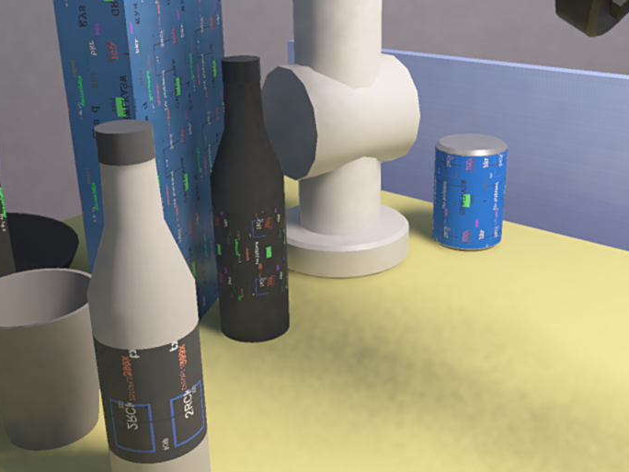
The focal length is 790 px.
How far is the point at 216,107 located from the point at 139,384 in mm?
329

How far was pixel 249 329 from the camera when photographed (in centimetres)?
66.1

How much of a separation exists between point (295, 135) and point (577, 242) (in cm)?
33.2

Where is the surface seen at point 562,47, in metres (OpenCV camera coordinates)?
(0.875, -0.666, 2.790)

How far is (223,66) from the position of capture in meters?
0.600

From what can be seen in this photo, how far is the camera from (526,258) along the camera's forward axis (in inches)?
32.06

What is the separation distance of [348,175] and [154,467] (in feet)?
1.252

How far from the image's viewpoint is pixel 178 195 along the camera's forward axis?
63.9 cm

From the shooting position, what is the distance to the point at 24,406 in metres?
0.518

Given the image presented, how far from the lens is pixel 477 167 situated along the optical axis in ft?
2.605

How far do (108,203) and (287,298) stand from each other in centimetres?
27.9

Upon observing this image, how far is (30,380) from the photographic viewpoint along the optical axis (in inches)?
20.02

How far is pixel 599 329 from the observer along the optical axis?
0.673 metres

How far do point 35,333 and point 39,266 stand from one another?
34.0cm

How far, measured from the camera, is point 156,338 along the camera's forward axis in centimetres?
43.1

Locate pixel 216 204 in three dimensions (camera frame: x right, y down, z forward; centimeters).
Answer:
(-7.8, -2.5, 63.2)

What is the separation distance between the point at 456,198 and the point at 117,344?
18.35 inches

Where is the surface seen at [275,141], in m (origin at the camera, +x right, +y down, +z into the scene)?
(-0.039, -0.094, 0.784)
